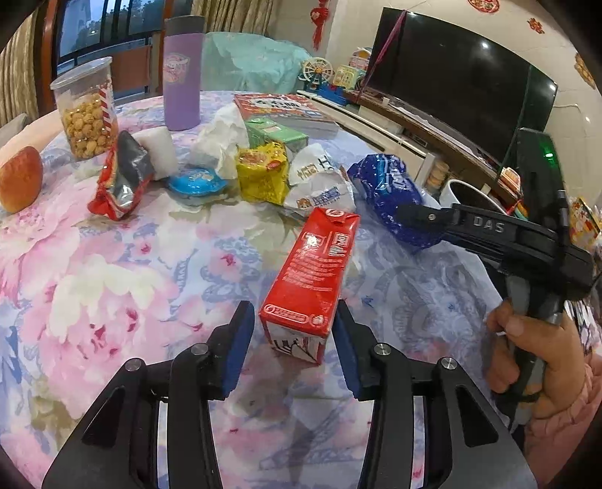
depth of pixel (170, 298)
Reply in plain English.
Pixel (170, 298) appears at a camera distance of 13.1 centimeters.
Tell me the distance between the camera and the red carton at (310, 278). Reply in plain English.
The camera is separated from the red carton at (310, 278) by 10.7 centimeters.
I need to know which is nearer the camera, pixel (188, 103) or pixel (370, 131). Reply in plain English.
In the comparison between pixel (188, 103) and pixel (370, 131), the closer to the camera is pixel (188, 103).
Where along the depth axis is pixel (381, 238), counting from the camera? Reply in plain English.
The camera's distance to pixel (381, 238) comes out to 20.0 centimeters.
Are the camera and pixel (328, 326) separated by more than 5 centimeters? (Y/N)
Y.
